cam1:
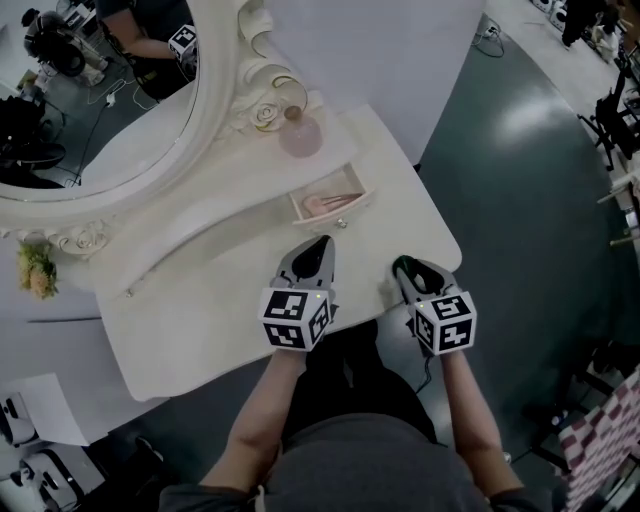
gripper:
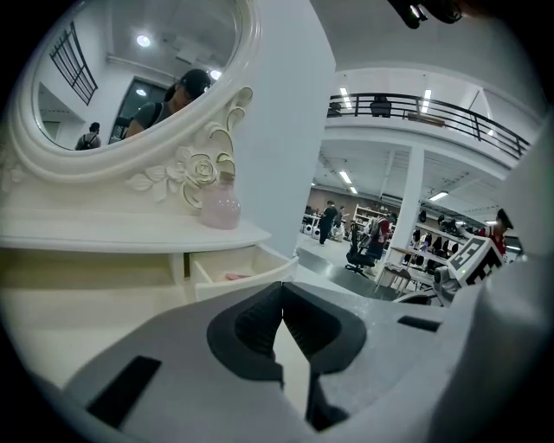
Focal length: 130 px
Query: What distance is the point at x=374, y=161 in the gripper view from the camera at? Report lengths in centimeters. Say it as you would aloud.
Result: two hundred sixty-two centimetres
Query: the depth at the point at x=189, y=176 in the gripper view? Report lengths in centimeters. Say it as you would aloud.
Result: twenty-one centimetres
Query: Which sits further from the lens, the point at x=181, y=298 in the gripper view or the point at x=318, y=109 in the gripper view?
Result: the point at x=318, y=109 in the gripper view
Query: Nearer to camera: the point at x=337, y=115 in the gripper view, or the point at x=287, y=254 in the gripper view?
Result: the point at x=287, y=254 in the gripper view
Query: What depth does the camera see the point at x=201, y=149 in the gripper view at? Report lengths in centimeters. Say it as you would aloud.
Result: twenty-two centimetres
